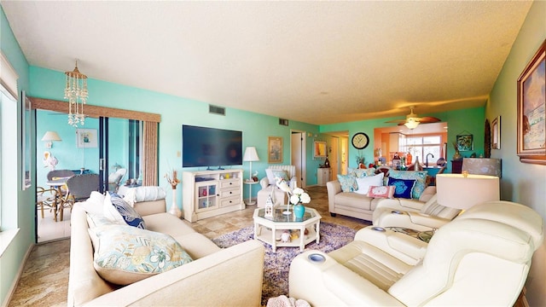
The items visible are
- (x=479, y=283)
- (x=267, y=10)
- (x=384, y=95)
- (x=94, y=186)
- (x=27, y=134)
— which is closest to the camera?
(x=479, y=283)

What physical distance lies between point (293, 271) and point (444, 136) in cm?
695

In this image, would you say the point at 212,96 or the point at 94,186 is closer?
the point at 94,186

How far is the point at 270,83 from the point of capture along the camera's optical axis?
315cm

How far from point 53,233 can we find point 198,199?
1.91 meters

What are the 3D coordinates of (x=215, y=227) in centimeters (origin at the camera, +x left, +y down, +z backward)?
(94, 120, -333)

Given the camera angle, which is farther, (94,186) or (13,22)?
(94,186)

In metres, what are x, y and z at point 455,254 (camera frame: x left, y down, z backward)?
(-0.71, 0.39, -0.80)

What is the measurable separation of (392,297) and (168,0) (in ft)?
7.34

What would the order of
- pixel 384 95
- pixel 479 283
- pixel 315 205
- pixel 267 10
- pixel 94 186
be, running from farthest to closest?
pixel 315 205
pixel 384 95
pixel 94 186
pixel 267 10
pixel 479 283

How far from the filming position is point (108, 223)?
1.30 m

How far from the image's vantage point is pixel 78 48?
7.02 ft

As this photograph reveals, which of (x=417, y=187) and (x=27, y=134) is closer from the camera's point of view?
(x=27, y=134)

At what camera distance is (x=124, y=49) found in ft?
7.10

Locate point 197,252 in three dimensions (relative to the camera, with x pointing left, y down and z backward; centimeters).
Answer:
(56, 74, -153)

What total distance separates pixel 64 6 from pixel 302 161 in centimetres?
617

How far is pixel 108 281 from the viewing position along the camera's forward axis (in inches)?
36.1

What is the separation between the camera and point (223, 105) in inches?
178

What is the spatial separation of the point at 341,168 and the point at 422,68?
7075 mm

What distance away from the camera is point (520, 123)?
1648 millimetres

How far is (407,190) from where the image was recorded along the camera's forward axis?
3.33 m

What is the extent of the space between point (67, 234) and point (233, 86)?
3.16 meters

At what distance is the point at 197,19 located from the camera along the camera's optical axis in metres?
1.67
